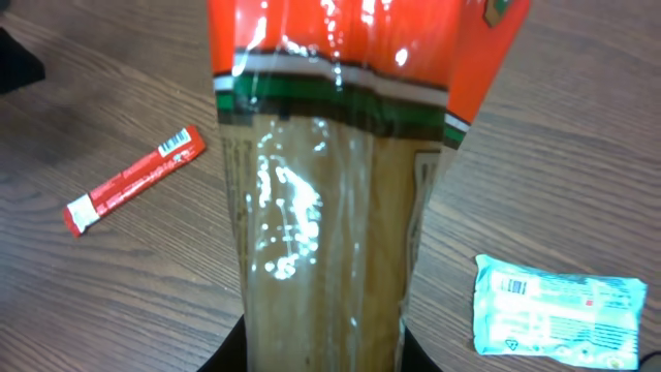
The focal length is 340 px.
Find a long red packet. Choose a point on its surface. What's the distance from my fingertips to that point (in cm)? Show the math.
Where the fingertips would meet: pixel (326, 307), depth ~ 9.5 cm
Long red packet: pixel (184, 146), depth ~ 33.6 cm
Forward = object depth - fingertip depth = 33.6 - 9.5 = 24.1 cm
Right of the fingertips ~ -14.4 cm
Down from the fingertips ~ -7.4 cm
Straight-line distance = sqrt(forward**2 + right**2 + down**2) = sqrt(24.1**2 + (-14.4)**2 + (-7.4)**2) = 29.0 cm
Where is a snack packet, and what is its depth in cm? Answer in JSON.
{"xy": [563, 316], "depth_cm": 26.7}
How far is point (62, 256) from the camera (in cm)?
33.2
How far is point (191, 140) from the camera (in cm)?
33.8
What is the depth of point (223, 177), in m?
0.335
